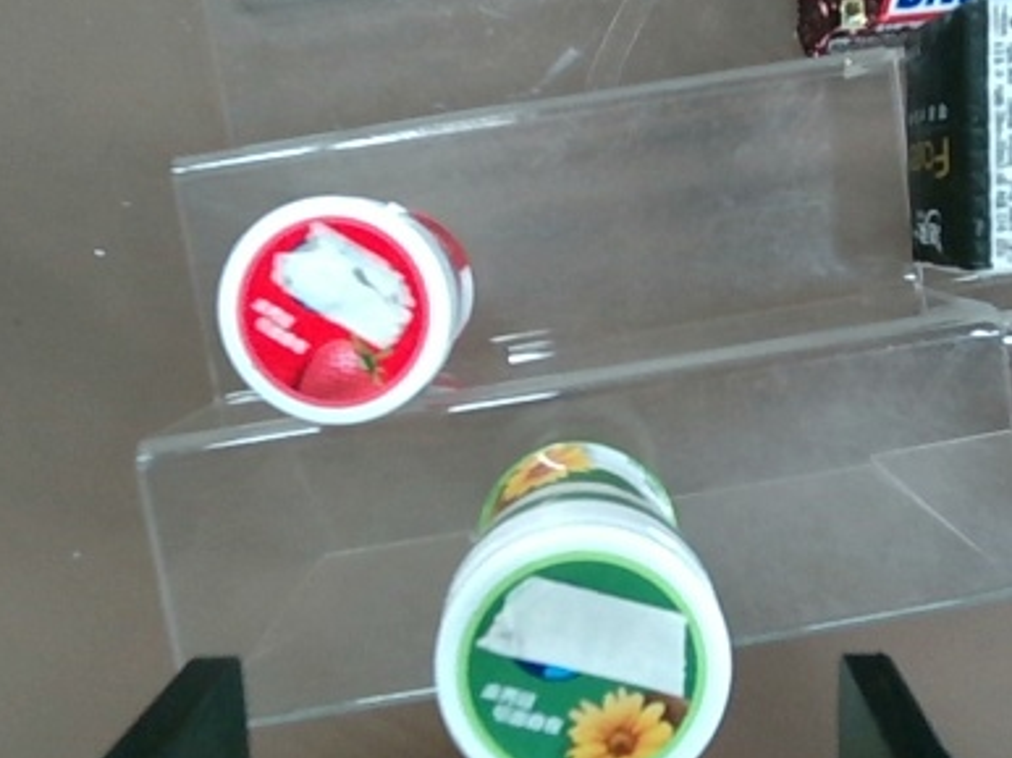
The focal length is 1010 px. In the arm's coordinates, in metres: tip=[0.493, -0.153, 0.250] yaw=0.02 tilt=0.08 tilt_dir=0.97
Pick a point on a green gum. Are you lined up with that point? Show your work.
Green gum: at (585, 649)
Going straight down, the gripper lands at: (550, 605)
Offset right in the picture: about 0.006 m
Offset up in the picture: about -0.008 m
Picture right, in the arm's axes = (cos(yaw), sin(yaw)) = (cos(0.02), sin(0.02)) = (1.000, 0.020)
Picture up, in the arm's axes = (-sin(yaw), cos(yaw)) = (-0.020, 1.000)
Move = offset right * picture right + offset up * picture up = 0.006 * (1.000, 0.020) + (-0.008) * (-0.020, 1.000) = (0.006, -0.008) m
New position = tip + move = (0.493, -0.153) + (0.006, -0.008) = (0.499, -0.161) m
Distance to move = sqrt(0.006^2 + (-0.008)^2) = 0.010 m
Lined up (within 0.02 m)? 0.010 < 0.02, so yes
